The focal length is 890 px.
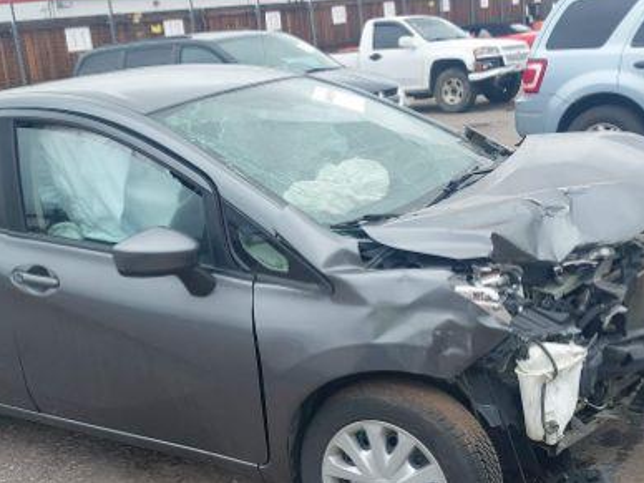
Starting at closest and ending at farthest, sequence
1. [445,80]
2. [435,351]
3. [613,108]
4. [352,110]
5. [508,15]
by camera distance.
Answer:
1. [435,351]
2. [352,110]
3. [613,108]
4. [445,80]
5. [508,15]

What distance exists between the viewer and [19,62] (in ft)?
56.5

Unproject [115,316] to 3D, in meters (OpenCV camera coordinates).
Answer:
(-0.79, 0.28, 3.35)

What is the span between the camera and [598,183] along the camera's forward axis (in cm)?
360

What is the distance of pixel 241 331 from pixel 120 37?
17.0 meters

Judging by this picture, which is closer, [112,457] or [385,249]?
[385,249]

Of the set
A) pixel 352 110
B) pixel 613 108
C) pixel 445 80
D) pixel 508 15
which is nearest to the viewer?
pixel 352 110

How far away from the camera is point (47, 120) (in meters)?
3.62

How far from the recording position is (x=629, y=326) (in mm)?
3340

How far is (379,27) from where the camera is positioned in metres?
16.6

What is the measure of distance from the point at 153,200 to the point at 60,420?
1.09 metres

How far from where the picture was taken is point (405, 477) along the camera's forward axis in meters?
2.93

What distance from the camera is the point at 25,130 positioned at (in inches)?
145

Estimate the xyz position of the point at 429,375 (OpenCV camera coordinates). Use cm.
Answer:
(34, 43, 287)

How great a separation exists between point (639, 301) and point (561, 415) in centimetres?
76

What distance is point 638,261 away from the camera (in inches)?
137

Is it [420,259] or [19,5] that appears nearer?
[420,259]

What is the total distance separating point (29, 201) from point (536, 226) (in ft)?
6.65

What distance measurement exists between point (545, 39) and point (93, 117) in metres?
6.14

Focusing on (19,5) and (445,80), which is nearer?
(445,80)

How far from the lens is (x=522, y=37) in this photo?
18.2 metres

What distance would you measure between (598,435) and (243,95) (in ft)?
6.98

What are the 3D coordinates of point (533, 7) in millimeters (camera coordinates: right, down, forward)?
(6995, -7753, 31100)
